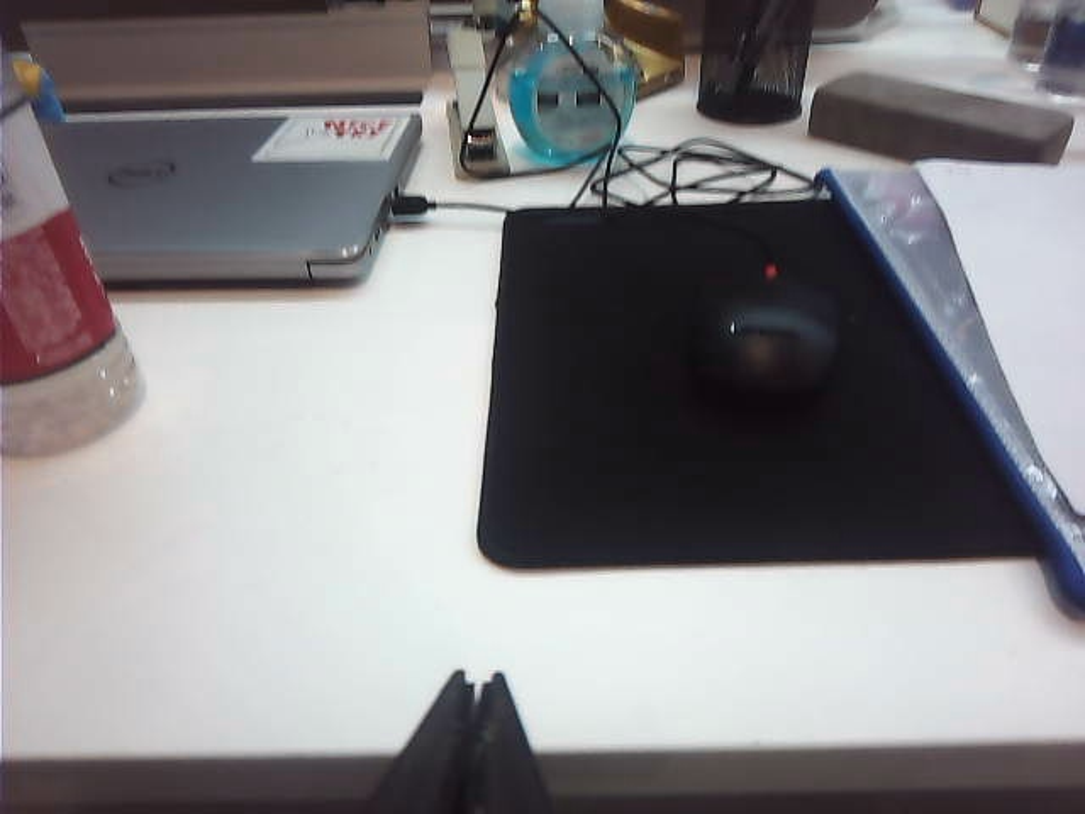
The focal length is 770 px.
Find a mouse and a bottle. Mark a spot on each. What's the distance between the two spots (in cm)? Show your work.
Mouse: at (767, 338), depth: about 31.1 cm
Bottle: at (563, 117), depth: about 51.9 cm
Gap in the image plane: about 18.4 cm
Depth gap = 51.9 - 31.1 = 20.8 cm
Total distance = sqrt(gap in the image plane^2 + depth gap^2) = sqrt(18.4^2 + 20.8^2) = 27.8 cm
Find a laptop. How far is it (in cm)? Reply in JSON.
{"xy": [277, 199], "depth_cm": 45.4}
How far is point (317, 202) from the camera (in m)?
0.45
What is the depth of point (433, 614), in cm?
24.5
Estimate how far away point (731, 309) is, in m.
0.33
